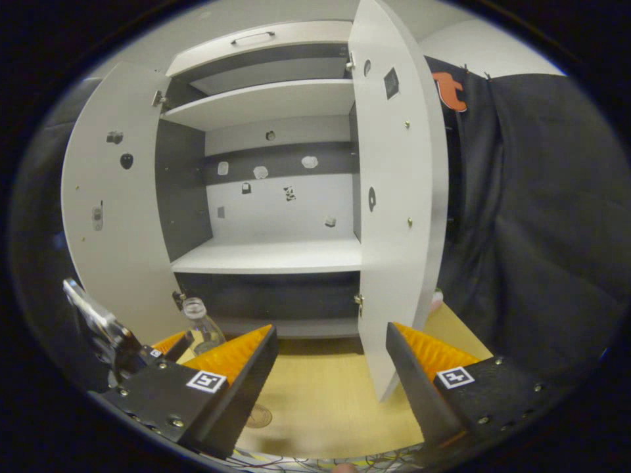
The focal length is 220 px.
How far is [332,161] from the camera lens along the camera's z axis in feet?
2.04

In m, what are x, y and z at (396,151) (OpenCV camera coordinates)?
(0.082, -0.101, 0.190)

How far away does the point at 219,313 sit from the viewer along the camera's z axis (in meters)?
0.56

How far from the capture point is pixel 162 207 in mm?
414

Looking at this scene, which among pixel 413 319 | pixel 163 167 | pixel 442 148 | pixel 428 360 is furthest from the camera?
pixel 163 167

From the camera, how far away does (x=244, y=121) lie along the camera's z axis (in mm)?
563

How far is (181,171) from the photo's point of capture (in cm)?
49.0

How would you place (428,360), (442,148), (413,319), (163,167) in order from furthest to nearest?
(163,167), (413,319), (442,148), (428,360)

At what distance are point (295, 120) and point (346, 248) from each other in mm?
491

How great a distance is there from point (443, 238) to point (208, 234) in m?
0.69

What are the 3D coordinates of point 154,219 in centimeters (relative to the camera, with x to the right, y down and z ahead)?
(-37.6, -4.7, 38.1)

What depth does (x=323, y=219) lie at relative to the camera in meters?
0.67

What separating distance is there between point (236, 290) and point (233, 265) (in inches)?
11.87

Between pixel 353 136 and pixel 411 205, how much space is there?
1.350ft

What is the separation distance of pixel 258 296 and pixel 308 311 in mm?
185

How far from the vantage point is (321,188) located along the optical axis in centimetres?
64.5

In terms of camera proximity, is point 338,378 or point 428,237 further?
point 338,378

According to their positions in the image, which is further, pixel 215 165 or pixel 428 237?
pixel 215 165

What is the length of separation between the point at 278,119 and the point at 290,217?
0.38m

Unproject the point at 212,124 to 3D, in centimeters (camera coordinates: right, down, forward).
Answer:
(-33.5, -40.6, 52.2)

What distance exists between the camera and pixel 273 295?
0.67 metres

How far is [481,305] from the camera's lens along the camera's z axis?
0.78 m

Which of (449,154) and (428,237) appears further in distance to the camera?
(449,154)
